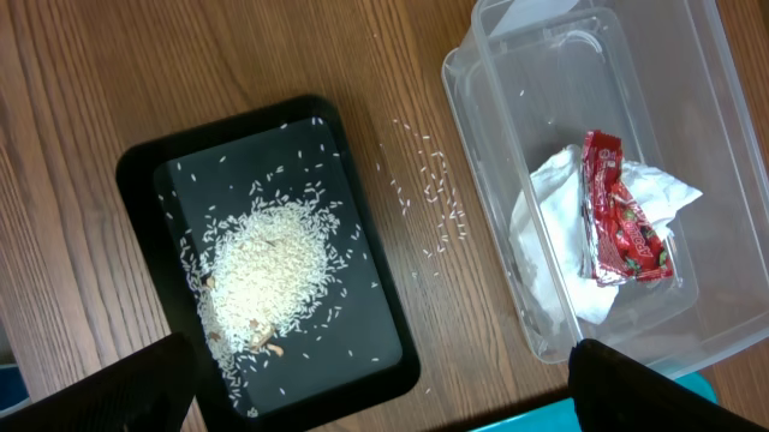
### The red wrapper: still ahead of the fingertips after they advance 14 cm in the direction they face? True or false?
true

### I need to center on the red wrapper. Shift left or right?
right

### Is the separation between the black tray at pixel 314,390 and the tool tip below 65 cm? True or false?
true

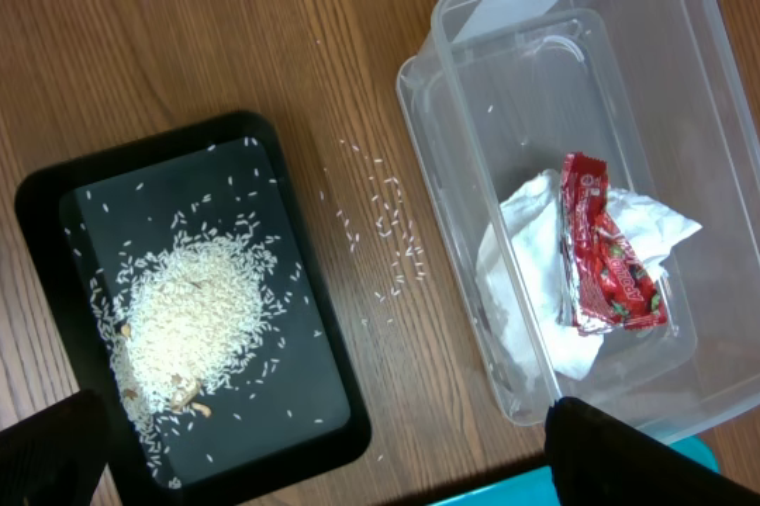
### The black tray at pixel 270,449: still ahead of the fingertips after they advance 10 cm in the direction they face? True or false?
true

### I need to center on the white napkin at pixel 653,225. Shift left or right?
right

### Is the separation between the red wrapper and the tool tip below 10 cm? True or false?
false

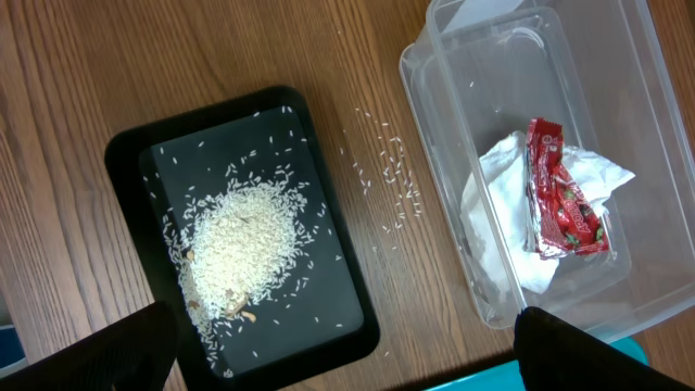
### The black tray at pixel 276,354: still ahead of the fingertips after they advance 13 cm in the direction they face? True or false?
true

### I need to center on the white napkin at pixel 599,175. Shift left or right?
right

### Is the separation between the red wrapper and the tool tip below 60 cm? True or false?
true

